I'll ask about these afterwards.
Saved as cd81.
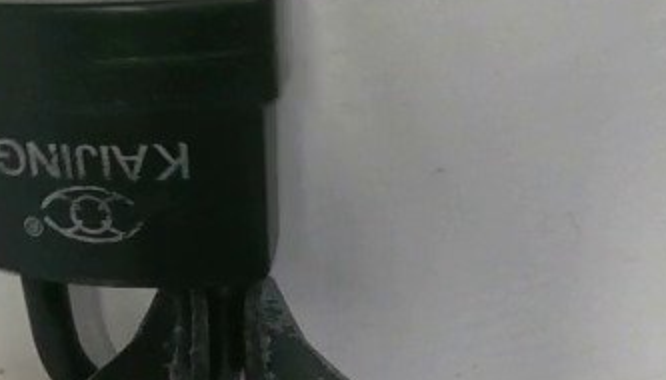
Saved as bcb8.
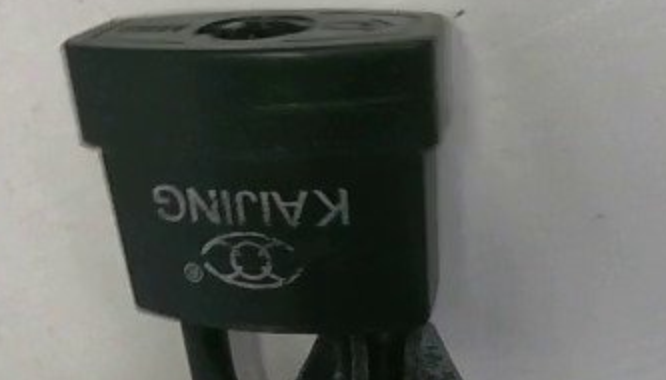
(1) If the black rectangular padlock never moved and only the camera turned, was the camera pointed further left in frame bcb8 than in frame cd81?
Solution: yes
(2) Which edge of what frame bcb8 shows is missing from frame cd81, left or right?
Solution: left
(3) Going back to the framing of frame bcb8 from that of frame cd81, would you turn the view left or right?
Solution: left
